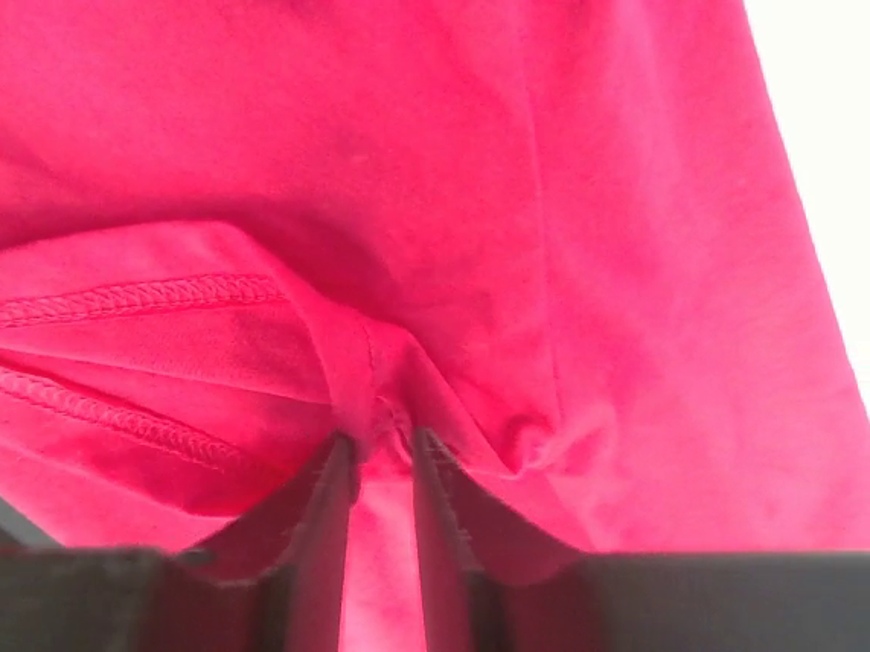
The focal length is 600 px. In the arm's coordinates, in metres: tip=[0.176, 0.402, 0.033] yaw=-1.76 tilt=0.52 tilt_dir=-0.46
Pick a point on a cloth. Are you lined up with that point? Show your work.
Cloth: at (211, 235)
Going straight down, the gripper lands at: (376, 434)
Error right in the picture: about -0.035 m
Error up in the picture: about 0.052 m
Picture right, in the arm's axes = (cos(yaw), sin(yaw)) = (cos(-1.76), sin(-1.76)) = (-0.188, -0.982)
Picture up, in the arm's axes = (-sin(yaw), cos(yaw)) = (0.982, -0.188)
Move = error right * picture right + error up * picture up = -0.035 * (-0.188, -0.982) + 0.052 * (0.982, -0.188) = (0.058, 0.025) m
New position = tip + move = (0.176, 0.402) + (0.058, 0.025) = (0.234, 0.427) m
Length of the move = sqrt(0.058^2 + 0.025^2) = 0.063 m
Lined up (within 0.02 m)? 0.063 >= 0.02, so no
